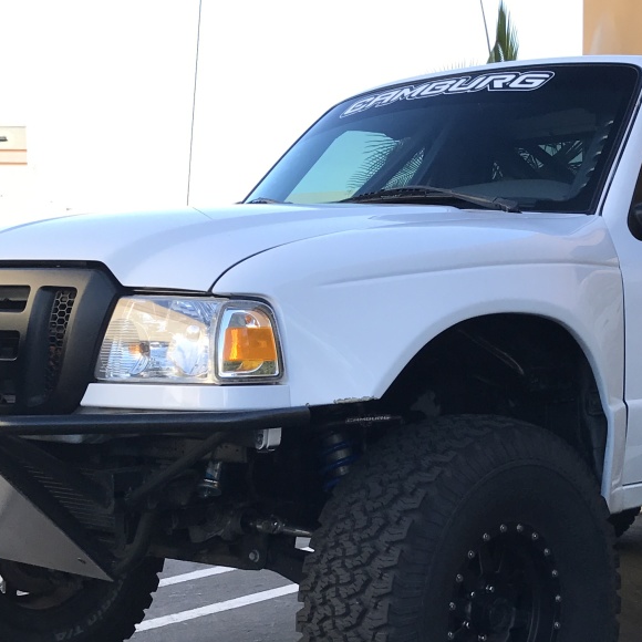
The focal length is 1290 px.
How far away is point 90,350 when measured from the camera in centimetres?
273

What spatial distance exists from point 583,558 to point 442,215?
3.08 feet

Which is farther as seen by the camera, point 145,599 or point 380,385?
point 145,599

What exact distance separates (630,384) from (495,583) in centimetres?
72

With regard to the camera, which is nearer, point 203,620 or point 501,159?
point 501,159

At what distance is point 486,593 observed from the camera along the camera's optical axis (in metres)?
2.99

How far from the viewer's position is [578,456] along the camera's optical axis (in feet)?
10.6

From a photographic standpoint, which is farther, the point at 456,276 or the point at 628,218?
the point at 628,218

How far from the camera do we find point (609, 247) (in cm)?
340

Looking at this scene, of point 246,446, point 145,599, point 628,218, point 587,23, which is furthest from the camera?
point 587,23

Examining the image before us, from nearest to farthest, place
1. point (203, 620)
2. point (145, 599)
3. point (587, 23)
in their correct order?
point (145, 599)
point (203, 620)
point (587, 23)

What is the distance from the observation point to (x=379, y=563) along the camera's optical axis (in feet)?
8.96

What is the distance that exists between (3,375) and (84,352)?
20 cm

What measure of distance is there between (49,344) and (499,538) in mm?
1116

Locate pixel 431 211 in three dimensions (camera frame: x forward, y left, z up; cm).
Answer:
(336, -29, 28)

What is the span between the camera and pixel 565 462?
311cm

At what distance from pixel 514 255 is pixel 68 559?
1277 mm

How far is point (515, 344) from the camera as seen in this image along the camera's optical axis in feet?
10.9

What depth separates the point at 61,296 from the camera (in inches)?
111

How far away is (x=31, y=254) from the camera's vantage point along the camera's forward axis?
115 inches

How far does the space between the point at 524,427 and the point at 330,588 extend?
0.65 meters

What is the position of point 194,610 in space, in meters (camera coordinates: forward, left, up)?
(5.19, 0.52, -1.17)

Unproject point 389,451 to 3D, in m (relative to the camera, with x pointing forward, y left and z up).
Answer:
(2.95, -0.16, -0.30)
